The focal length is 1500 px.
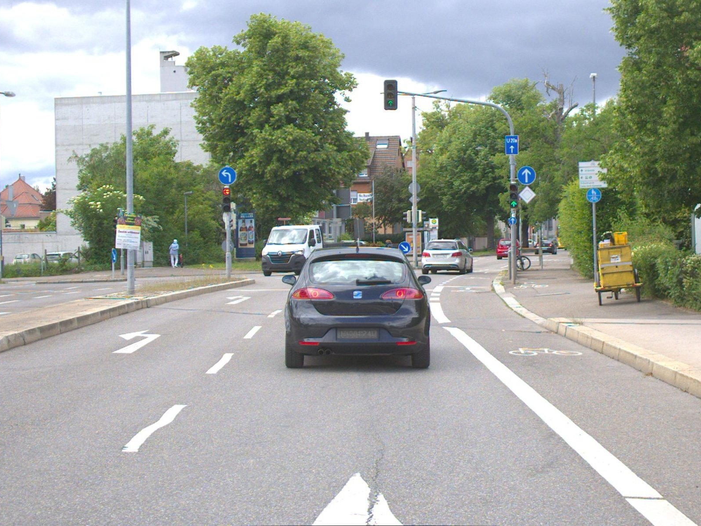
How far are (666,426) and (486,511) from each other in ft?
14.6

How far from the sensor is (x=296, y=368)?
17.7 metres

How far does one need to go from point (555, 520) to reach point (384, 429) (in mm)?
4121

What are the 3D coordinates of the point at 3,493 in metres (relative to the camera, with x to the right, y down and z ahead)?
(-2.12, 1.40, 9.20)

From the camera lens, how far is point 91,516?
8.40 meters

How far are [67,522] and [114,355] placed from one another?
12008 millimetres

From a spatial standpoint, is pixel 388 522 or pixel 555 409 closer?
pixel 388 522

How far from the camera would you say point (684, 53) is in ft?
89.8

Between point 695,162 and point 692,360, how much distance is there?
1039 cm

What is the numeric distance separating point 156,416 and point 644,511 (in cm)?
564

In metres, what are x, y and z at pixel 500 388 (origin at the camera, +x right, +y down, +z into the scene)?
(1.60, 1.32, 15.91)

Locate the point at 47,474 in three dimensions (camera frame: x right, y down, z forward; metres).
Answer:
(-2.01, 1.39, 9.99)

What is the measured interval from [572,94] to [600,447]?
53.8 metres

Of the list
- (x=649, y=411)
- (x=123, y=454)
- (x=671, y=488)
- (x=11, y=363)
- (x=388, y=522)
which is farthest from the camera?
(x=11, y=363)

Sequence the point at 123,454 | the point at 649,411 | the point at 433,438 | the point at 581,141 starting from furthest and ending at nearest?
the point at 581,141, the point at 649,411, the point at 433,438, the point at 123,454

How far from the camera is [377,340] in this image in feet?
55.2

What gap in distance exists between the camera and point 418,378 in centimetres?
1720

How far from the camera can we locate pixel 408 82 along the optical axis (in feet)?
160

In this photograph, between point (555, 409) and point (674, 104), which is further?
point (674, 104)

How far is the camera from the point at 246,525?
8276 mm

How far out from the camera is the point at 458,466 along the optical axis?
35.2ft

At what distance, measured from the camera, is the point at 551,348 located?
21.7 meters

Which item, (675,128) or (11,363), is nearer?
(11,363)
